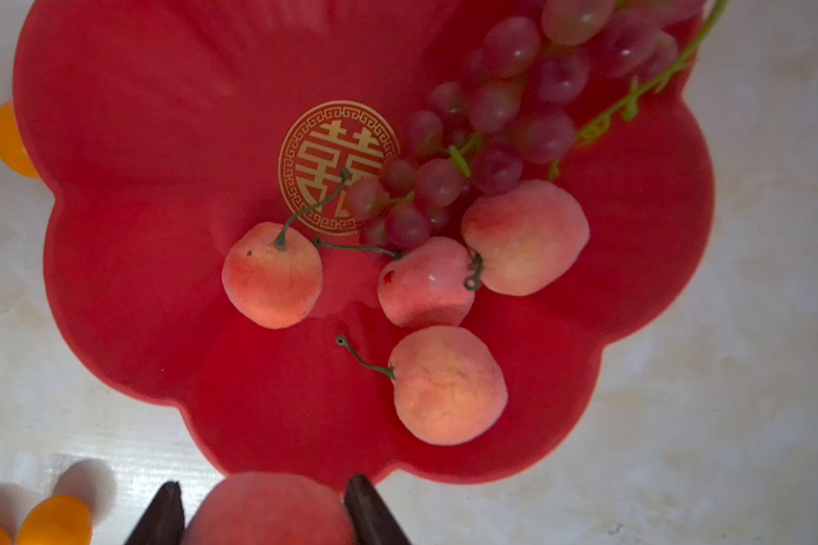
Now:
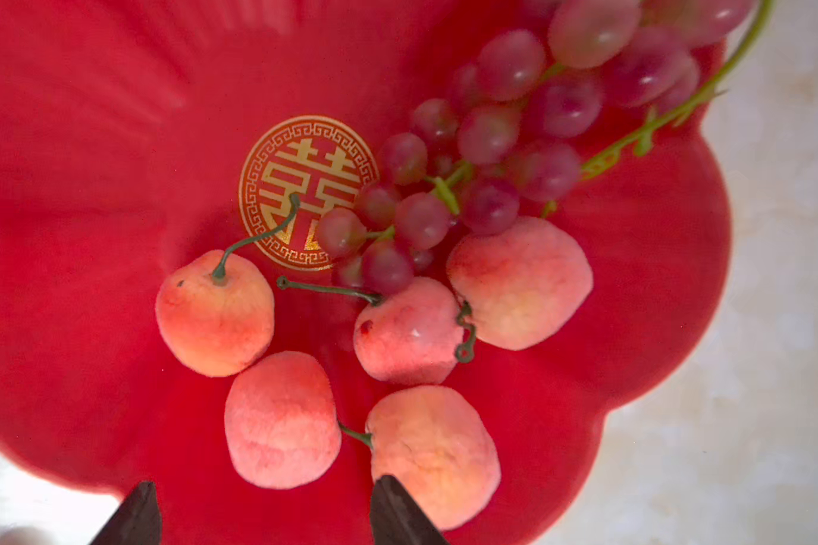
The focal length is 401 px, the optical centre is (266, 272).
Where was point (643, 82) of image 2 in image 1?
[623, 55]
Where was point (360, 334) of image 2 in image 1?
[383, 283]
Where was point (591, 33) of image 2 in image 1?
[576, 14]
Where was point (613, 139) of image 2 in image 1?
[603, 107]
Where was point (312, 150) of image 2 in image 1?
[341, 130]
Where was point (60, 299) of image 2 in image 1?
[132, 251]
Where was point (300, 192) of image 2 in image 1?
[331, 166]
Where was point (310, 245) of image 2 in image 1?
[340, 212]
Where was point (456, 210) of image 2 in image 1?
[468, 174]
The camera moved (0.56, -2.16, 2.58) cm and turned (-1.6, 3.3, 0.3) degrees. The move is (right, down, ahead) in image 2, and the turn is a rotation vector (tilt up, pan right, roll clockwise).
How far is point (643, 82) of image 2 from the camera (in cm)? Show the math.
Match in image 1: (623, 55)
Lens distortion: small, but non-square pixels can throw off triangulation
Estimated depth: about 10.5 cm
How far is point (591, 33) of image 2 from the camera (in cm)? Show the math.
Match in image 1: (576, 14)
Lens distortion: small, but non-square pixels can throw off triangulation
Estimated depth: about 10.3 cm
